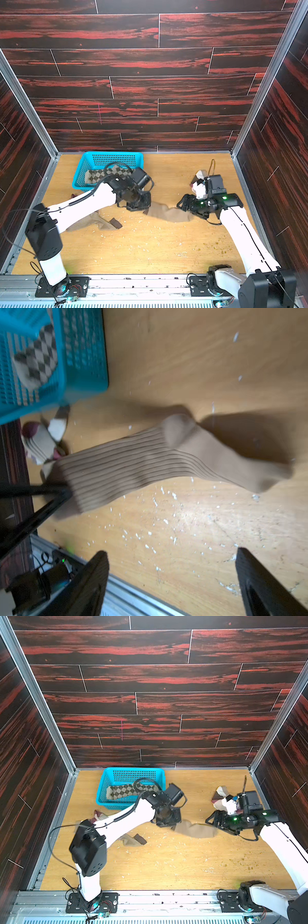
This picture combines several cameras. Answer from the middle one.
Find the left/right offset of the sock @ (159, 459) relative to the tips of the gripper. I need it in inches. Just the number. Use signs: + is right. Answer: -0.5
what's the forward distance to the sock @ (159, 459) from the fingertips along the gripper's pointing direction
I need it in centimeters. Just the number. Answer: 14.9
